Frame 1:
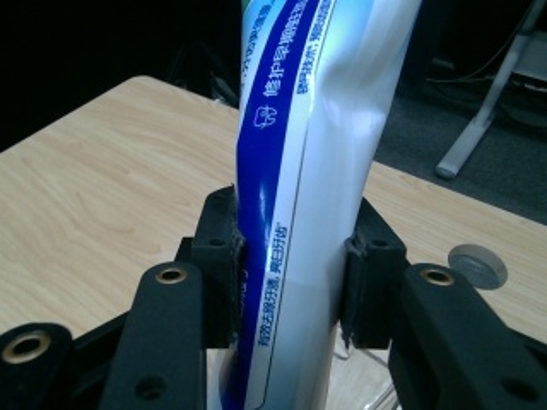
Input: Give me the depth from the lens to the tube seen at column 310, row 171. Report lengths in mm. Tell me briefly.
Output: Approximately 78 mm.
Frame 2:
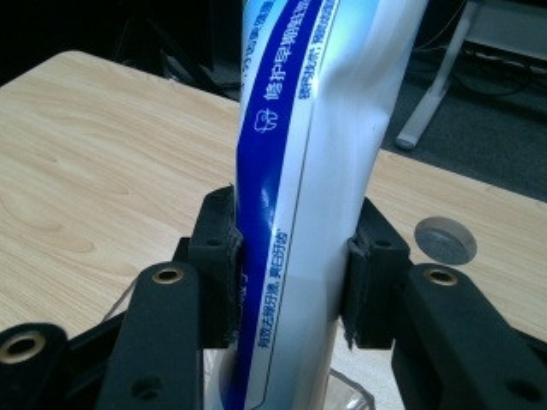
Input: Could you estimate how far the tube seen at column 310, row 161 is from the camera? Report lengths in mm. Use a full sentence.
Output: The camera is 77 mm from the tube seen at column 310, row 161.
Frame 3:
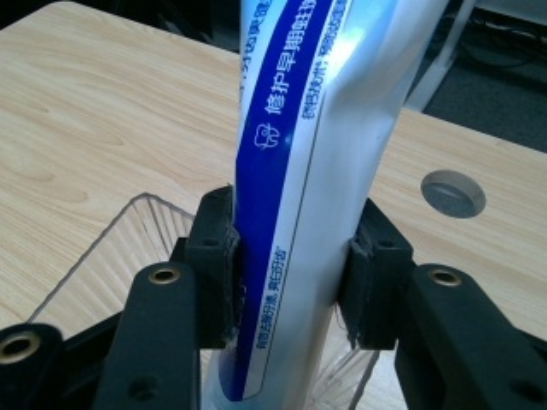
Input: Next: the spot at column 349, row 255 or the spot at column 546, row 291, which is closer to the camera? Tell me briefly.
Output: The spot at column 349, row 255.
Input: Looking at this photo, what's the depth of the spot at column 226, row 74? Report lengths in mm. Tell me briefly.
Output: It's about 395 mm away.
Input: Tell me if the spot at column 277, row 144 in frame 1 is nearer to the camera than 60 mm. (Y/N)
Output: N
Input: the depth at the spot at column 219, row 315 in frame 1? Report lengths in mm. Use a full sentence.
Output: The spot at column 219, row 315 in frame 1 sits about 79 mm away.
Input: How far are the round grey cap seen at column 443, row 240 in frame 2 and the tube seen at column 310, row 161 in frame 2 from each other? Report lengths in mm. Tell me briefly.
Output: Approximately 282 mm.
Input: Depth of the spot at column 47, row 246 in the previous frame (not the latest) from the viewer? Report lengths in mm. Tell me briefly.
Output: About 307 mm from the camera.
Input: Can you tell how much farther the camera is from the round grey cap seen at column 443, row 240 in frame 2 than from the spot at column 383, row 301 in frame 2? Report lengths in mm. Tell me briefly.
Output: Looks like 242 mm.
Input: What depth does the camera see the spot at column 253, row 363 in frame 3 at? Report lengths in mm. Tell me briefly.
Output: Maybe 84 mm.
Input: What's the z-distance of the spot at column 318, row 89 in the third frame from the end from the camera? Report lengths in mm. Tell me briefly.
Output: 76 mm, roughly.
